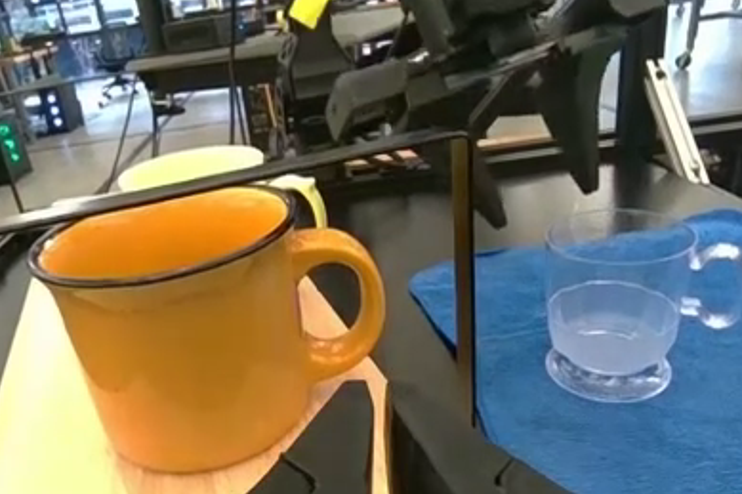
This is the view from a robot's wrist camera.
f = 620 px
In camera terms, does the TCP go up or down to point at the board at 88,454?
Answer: down
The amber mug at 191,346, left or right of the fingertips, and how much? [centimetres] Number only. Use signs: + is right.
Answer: -5.8
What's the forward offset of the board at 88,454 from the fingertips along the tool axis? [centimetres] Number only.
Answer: 14.0
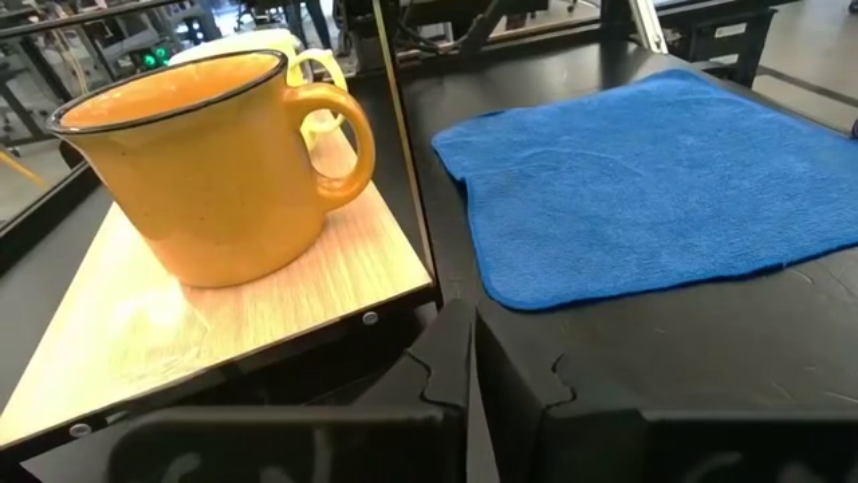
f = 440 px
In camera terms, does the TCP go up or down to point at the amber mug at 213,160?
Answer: up
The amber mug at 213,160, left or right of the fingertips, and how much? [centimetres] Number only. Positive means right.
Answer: -10.6
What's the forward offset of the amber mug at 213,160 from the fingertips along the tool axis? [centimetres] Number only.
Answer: 9.3
